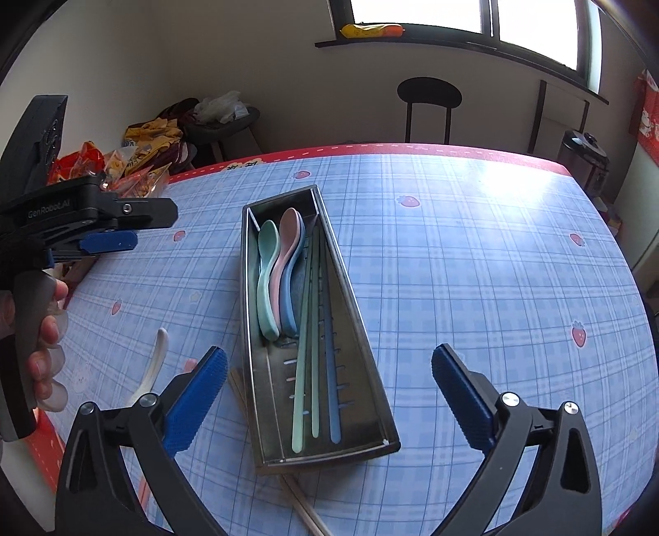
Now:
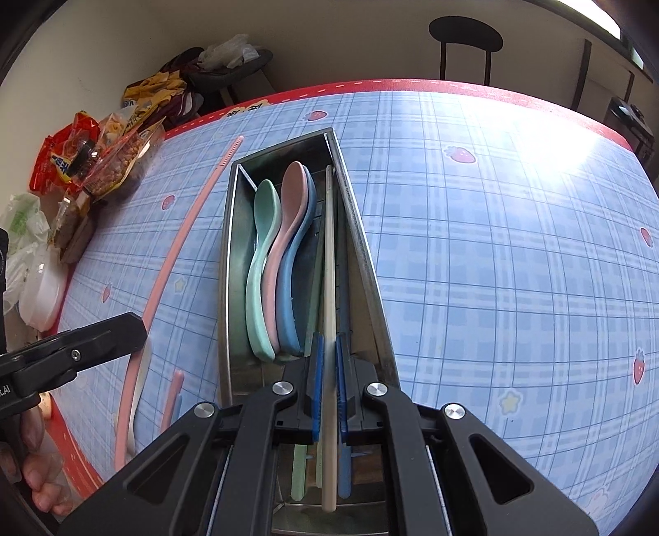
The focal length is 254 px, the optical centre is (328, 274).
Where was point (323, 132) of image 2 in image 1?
[310, 187]
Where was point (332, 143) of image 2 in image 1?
[316, 195]
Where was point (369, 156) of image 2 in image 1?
[341, 206]
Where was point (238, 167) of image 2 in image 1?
[248, 210]
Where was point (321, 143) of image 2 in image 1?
[307, 196]
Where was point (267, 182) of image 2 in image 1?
[269, 221]
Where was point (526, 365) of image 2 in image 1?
[463, 334]
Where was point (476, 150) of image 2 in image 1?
[421, 197]
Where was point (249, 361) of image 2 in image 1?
[259, 342]
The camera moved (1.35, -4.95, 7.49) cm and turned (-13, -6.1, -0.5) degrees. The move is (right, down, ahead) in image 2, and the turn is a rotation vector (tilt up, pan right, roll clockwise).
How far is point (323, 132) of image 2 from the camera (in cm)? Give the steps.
Match in image 1: (310, 187)
Lens distortion: too large to triangulate
Estimated depth: about 19.0 cm
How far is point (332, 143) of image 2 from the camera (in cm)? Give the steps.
Match in image 1: (316, 195)
Lens distortion: too large to triangulate
Estimated depth: about 18.0 cm
